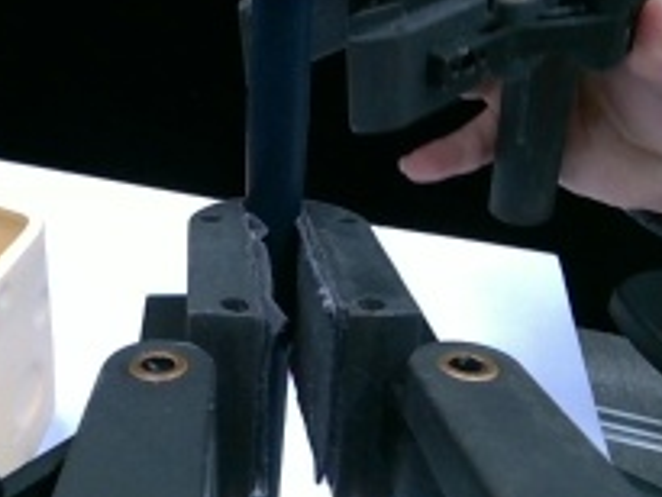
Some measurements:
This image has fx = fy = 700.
Is the surface at (x=20, y=379) nearer than 0.5 m to the camera or not? Answer: yes
is there an upright pencil here Answer: yes
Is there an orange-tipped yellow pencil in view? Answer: no
